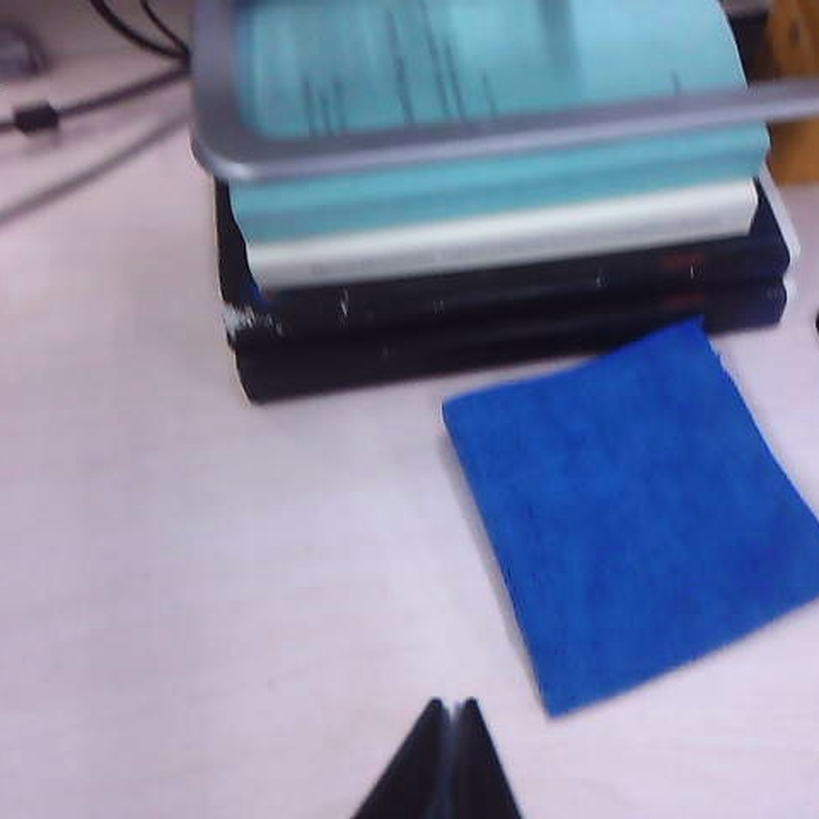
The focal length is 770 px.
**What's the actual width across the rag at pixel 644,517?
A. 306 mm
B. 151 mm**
B

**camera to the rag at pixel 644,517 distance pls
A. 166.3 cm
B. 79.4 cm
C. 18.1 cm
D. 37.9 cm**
D

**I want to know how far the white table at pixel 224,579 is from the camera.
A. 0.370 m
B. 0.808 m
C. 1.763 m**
A

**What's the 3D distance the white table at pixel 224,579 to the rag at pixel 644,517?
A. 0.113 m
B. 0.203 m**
B

